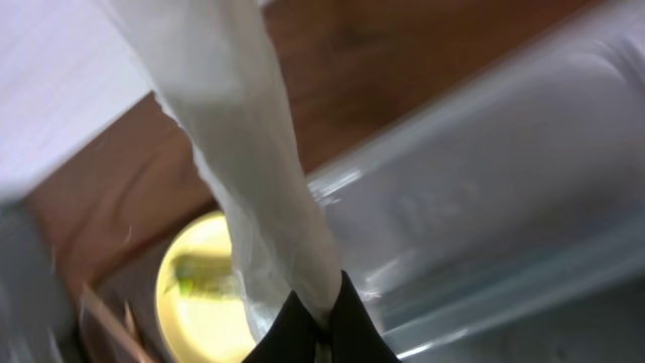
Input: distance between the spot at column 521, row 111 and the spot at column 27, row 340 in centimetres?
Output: 54.4cm.
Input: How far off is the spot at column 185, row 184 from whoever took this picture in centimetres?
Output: 36.3cm.
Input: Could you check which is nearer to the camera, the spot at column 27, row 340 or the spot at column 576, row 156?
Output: The spot at column 576, row 156.
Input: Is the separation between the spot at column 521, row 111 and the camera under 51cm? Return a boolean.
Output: True
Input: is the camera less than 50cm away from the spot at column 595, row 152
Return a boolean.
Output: True
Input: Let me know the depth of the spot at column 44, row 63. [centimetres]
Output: 26.2cm.
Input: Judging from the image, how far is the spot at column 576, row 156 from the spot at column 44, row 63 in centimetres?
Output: 44.1cm.
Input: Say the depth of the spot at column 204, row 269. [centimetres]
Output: 34.4cm.
